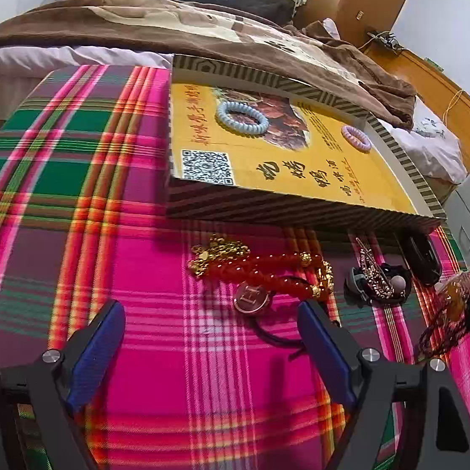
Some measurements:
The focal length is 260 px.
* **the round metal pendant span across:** 1.9 cm
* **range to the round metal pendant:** 13.6 cm
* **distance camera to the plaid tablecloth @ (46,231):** 13.4 cm
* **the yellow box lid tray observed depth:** 16.1 cm
